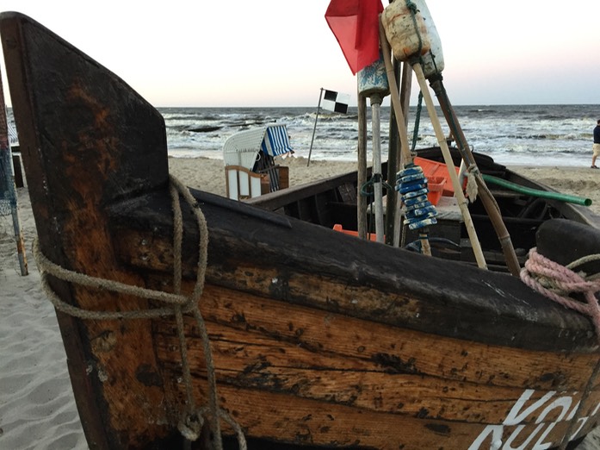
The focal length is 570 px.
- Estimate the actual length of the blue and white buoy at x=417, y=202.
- Maybe 0.45 meters.
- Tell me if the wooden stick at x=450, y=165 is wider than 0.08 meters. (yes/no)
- No
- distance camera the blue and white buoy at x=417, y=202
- Somewhere near 2.82 meters.
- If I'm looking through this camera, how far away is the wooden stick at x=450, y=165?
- 2.78 meters from the camera.
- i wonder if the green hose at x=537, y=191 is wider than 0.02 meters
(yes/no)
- Yes
